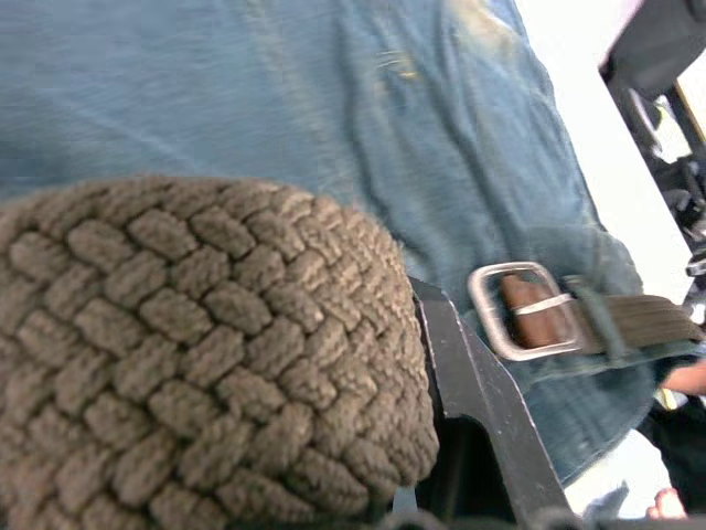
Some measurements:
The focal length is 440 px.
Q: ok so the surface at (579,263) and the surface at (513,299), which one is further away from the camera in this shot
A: surface at (579,263)
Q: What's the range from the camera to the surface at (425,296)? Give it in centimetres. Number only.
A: 7.5
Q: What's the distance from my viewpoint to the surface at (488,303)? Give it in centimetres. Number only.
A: 19.3
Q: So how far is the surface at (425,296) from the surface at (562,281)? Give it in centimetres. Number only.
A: 20.1
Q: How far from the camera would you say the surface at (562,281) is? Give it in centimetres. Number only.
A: 24.4
